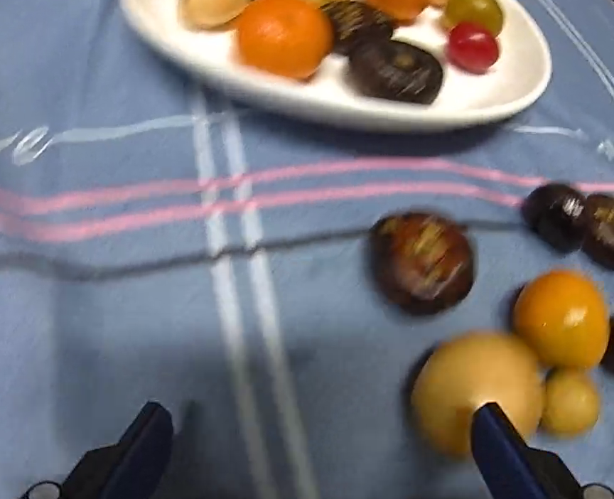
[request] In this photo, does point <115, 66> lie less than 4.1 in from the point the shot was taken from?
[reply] No.
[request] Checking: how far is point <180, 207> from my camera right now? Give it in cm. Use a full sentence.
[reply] Measured from the camera, point <180, 207> is 16.6 cm away.
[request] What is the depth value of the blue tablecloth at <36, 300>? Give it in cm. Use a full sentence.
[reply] In this image, the depth of the blue tablecloth at <36, 300> is roughly 13.2 cm.
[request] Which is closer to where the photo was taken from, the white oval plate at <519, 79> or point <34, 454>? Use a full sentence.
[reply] Comparing the white oval plate at <519, 79> and point <34, 454>, the smaller distance from the camera belongs to point <34, 454>.
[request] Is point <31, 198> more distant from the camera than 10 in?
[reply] No.
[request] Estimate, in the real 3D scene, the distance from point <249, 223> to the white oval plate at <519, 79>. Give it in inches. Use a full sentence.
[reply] Measured point to point, point <249, 223> and the white oval plate at <519, 79> are 6.9 in apart.
